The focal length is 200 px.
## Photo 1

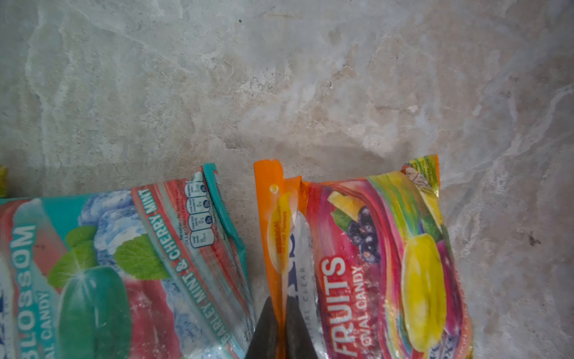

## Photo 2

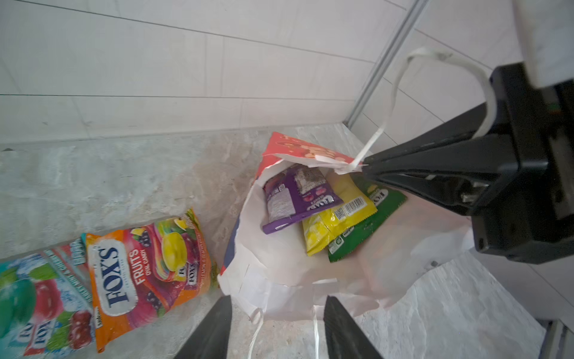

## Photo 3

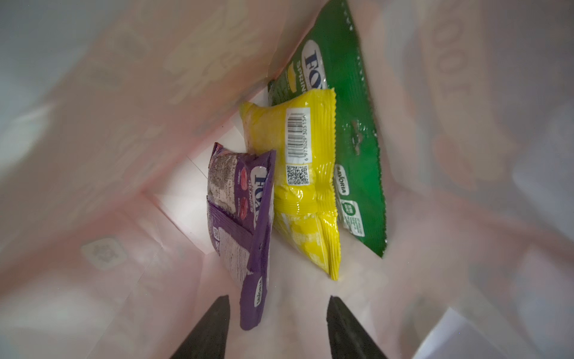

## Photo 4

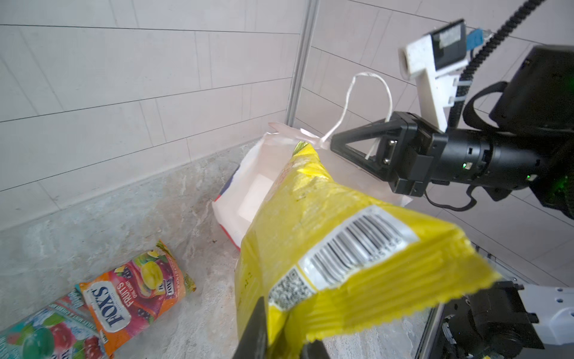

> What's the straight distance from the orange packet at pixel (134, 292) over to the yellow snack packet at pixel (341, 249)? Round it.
Around 42 cm.
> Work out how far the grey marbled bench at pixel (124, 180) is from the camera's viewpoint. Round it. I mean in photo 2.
Around 37 cm.
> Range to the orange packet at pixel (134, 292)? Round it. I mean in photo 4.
Around 35 cm.
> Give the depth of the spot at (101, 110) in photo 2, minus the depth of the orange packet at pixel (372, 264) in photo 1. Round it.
31 cm.
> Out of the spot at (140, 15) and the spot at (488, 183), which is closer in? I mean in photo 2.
The spot at (488, 183).
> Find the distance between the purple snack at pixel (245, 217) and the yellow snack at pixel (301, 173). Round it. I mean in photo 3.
Around 6 cm.
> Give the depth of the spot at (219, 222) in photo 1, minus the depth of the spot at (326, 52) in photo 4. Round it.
-58 cm.
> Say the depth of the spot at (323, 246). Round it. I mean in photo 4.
Around 7 cm.
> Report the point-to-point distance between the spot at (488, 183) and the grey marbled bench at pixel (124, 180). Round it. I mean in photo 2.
Around 47 cm.
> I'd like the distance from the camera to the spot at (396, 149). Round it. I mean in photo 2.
Around 15 cm.
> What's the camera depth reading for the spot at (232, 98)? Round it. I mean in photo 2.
Around 51 cm.
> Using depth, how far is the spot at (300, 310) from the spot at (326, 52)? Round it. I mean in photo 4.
Around 81 cm.
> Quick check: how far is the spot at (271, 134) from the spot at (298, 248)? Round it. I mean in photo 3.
Around 10 cm.
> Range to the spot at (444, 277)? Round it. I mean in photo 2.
Around 44 cm.
